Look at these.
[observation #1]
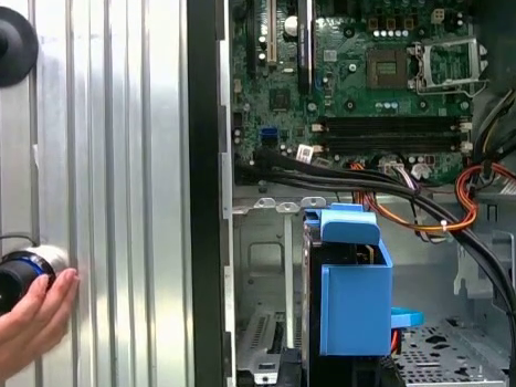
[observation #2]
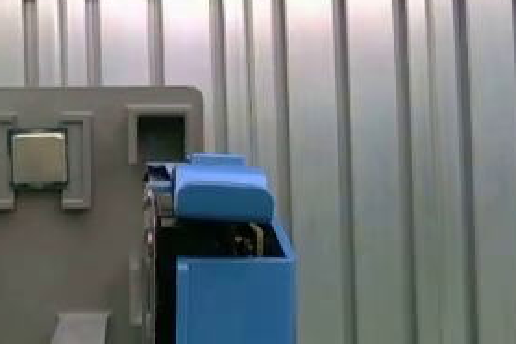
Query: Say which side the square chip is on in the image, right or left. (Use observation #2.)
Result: Left
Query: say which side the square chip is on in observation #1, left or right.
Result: Right
